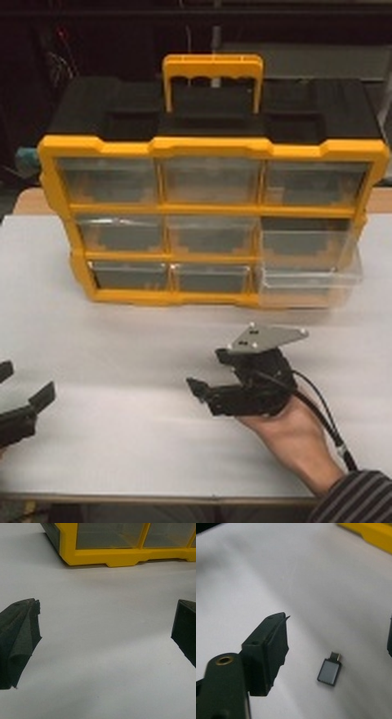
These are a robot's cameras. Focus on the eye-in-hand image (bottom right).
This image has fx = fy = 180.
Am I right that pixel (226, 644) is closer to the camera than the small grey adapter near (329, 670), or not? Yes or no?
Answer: No
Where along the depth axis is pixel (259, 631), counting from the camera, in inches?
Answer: I'd estimate 3.2 in.
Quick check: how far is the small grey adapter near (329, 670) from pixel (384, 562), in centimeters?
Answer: My estimate is 14.6 cm.
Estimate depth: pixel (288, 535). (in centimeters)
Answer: Approximately 28.8 cm.
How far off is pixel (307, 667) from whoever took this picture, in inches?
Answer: The camera is 5.9 in from pixel (307, 667).
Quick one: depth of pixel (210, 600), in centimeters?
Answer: I'd estimate 24.1 cm.
